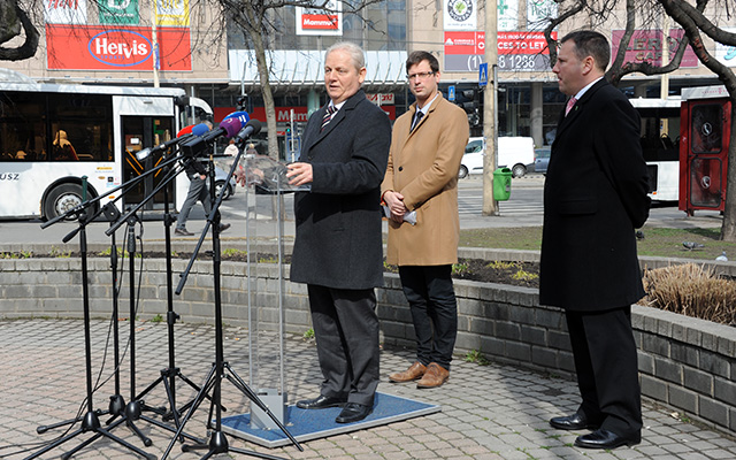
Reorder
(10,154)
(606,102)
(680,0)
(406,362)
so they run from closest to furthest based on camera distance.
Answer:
(606,102) < (406,362) < (680,0) < (10,154)

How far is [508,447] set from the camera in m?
4.61

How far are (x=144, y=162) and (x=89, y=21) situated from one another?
14.4 metres

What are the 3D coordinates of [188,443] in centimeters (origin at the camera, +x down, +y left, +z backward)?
(112, 95, -473)

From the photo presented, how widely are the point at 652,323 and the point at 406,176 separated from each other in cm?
184

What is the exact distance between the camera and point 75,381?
626 centimetres

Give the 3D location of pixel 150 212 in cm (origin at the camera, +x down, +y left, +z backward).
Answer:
(-42, 511, -2102)

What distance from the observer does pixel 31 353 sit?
7.27m

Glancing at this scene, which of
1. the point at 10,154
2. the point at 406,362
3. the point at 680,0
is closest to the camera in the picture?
the point at 406,362

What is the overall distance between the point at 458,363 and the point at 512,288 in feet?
2.25

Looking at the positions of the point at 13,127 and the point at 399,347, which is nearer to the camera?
the point at 399,347

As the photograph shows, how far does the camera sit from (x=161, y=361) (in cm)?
691

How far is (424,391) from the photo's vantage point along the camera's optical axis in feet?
19.0

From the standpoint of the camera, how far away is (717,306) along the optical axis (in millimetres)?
5676

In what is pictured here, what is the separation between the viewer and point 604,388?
179 inches

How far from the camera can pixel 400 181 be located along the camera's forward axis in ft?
19.8

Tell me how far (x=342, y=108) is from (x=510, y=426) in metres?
2.01

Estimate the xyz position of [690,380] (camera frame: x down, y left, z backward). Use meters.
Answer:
(0.83, -1.78, -4.94)

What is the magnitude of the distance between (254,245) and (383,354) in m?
2.42

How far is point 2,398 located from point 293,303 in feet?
9.05

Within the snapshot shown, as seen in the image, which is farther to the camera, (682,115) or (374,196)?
(682,115)

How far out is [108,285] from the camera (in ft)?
28.9

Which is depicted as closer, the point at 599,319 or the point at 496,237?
the point at 599,319
